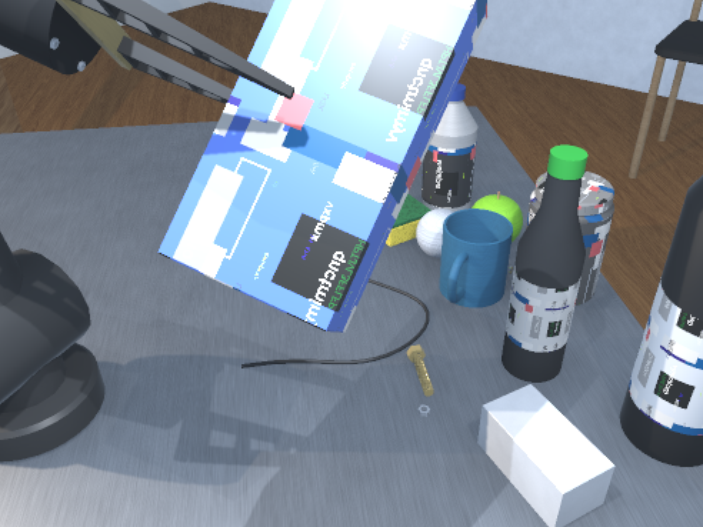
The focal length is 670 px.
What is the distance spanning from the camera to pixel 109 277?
0.805 m

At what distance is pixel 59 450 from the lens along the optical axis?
1.948ft

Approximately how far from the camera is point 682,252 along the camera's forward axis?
1.552ft

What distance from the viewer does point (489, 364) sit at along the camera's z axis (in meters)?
0.664

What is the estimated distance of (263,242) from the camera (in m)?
0.310

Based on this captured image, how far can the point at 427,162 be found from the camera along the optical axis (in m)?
0.873

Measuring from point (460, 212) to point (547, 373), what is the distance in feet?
0.693

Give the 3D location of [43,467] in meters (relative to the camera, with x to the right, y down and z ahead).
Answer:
(-0.259, 0.172, 0.579)

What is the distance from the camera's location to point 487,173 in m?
1.006

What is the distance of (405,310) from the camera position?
2.425ft

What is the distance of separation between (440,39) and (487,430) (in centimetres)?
36.1

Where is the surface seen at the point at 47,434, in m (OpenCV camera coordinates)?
(-0.255, 0.145, 0.580)

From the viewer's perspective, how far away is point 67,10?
0.997 ft

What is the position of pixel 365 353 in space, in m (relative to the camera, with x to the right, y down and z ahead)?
(0.015, 0.092, 0.683)

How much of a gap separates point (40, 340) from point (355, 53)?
38.9cm
